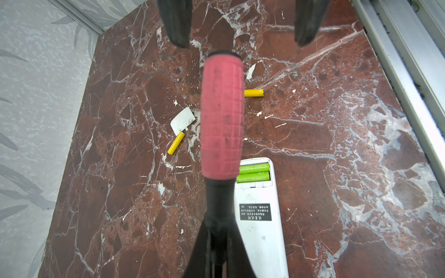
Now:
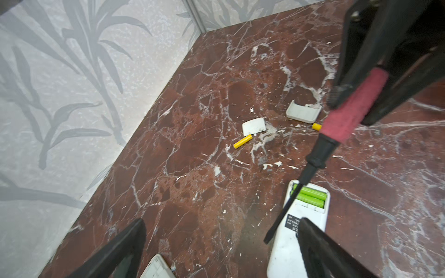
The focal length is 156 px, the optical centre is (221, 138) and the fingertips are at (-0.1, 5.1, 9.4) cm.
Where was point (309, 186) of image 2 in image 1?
[251, 162]
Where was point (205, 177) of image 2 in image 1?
[151, 202]
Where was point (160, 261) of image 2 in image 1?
out of view
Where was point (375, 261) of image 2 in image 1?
[331, 209]
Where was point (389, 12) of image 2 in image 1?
out of view
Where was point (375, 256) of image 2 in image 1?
[329, 204]
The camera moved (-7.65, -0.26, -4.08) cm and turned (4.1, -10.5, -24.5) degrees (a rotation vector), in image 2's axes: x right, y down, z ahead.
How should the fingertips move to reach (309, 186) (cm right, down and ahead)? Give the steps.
In image 1: (251, 162)
Lens distortion: small
Without the rotation = (251, 162) rotated by (-4.1, 10.5, 24.5) degrees = (266, 192)
Shift in x = 266 − 309 = -43 px
Pixels from centre = 266 − 221 = 45 px
Depth = (focal length × move right − pixels from centre × move ahead) / shift = (156 × (-7.65) − 45 × (-4.08)) / (-43) = (-1193.4 − (-183.6)) / (-43) = -1009.8 / (-43) = 23.5 cm
Right of the camera ≈ 13.2 cm
Down from the camera ≈ 6.8 cm
From the fingertips = (right, down, depth) − fingertips = (13.2, 6.8, 23.5) − (-0.1, 5.1, 9.4) = (13.3, 1.7, 14.1) cm
Between the fingers? no
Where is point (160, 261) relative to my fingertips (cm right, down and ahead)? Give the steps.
In image 1: out of view, so can't triangulate
Estimated depth ≈ 27.4 cm
Right of the camera ≈ -10.9 cm
Down from the camera ≈ 20.3 cm
From the fingertips = (right, down, depth) − fingertips = (-10.9, 20.3, 27.4) − (-0.1, 5.1, 9.4) = (-10.8, 15.2, 18.0) cm
Between the fingers? no
